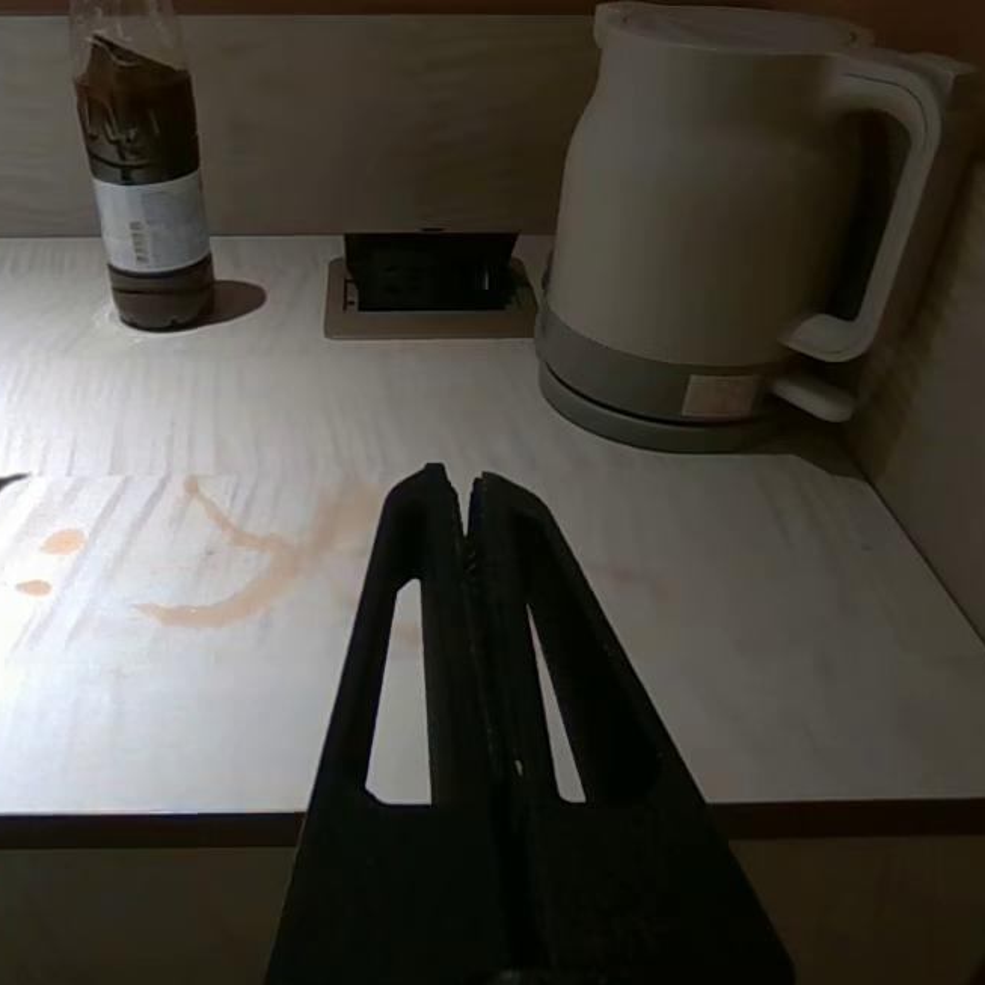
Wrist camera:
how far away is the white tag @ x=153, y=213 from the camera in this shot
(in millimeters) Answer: It's 560 mm away.
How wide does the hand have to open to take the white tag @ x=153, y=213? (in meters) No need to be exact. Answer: I'd estimate 0.06 m.
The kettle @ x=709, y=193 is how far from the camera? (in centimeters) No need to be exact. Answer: Depth: 42 cm.
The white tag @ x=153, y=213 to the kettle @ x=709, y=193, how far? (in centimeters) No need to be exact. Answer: Roughly 31 cm.
